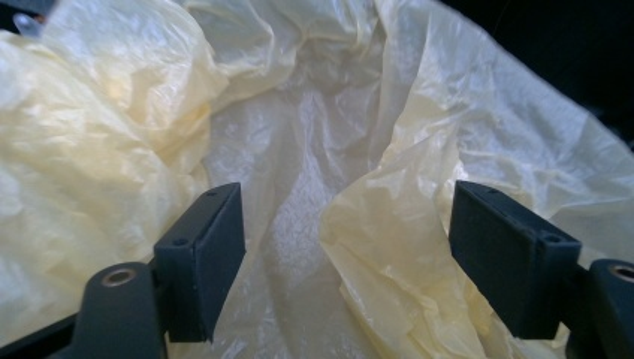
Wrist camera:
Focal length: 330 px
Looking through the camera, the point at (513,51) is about 133.9 cm away.
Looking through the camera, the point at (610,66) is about 135.6 cm away.
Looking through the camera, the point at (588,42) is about 115.3 cm away.
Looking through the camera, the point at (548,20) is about 119.5 cm away.
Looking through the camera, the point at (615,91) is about 160.4 cm away.
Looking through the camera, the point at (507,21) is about 129.0 cm away.
